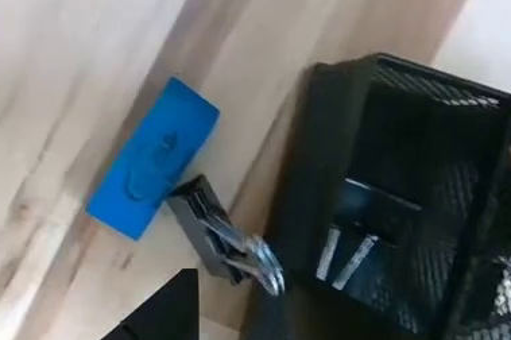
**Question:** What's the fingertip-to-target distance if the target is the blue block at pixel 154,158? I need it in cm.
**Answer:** It measures 5.0 centimeters.

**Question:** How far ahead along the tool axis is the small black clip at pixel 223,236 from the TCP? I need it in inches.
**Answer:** Around 1.2 inches to go.

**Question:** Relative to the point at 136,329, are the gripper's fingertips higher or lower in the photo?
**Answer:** The gripper's fingertips are higher in the photo.

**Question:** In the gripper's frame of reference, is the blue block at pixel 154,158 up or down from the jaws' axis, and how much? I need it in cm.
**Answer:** Move 2.4 centimeters up.

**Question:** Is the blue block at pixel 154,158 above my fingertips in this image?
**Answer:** Yes.

